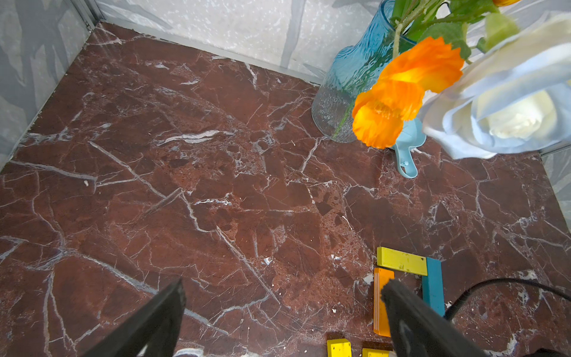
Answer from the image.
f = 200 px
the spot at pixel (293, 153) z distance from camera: 380 mm.
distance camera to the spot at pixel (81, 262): 254 mm.
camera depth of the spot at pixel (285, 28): 397 mm.
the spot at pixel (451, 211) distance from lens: 422 mm.
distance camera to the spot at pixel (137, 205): 290 mm.
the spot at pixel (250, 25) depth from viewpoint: 398 mm.
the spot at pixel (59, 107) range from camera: 309 mm.
